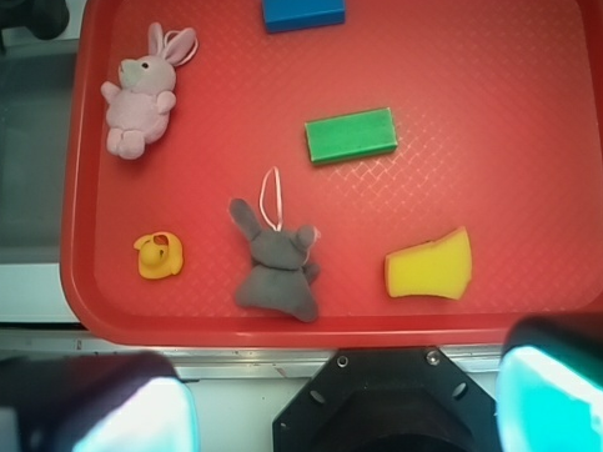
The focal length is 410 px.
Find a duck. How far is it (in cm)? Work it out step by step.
Location: (159, 256)
Edges: (155, 232), (163, 277)
Size in pixels = sqrt((163 - 155)^2 + (277 - 232)^2) = 46 px
True size: about 3.1 cm
Depth = focal length * true size / size in pixels = 410 * 3.1 / 46 = 27.6 cm
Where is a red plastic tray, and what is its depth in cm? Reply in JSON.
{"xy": [569, 94], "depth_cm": 29.8}
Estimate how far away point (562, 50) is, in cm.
30.2
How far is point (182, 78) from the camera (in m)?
0.30
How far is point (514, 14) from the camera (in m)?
0.30
